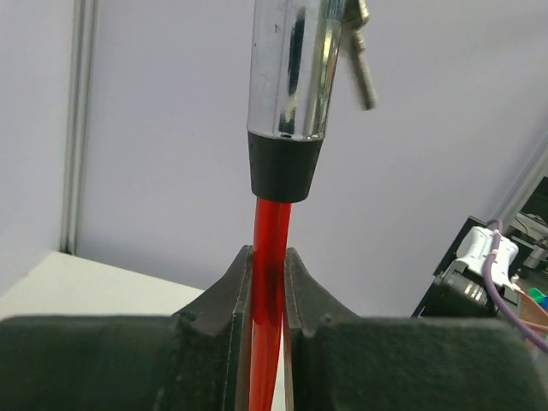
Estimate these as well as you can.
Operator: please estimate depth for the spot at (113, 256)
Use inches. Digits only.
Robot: 35.4
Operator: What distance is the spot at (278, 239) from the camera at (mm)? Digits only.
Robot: 112
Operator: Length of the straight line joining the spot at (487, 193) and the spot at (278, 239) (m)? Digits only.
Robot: 0.855
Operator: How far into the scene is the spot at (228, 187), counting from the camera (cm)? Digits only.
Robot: 81.8
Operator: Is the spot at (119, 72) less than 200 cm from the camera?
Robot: yes
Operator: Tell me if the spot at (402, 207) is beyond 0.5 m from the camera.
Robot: yes
